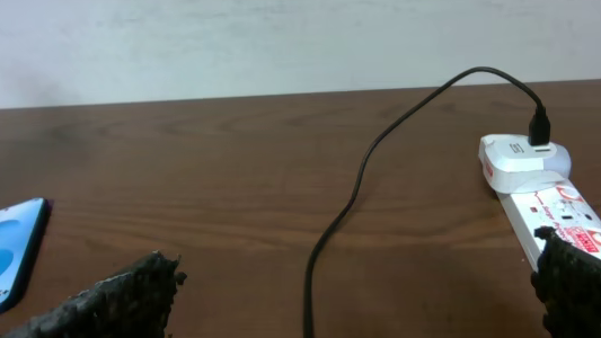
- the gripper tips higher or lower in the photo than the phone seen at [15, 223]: lower
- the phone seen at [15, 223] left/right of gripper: left
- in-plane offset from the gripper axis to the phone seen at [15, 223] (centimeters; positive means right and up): (-34, -16)
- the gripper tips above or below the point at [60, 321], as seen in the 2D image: above
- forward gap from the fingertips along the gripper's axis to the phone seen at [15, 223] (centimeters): 23
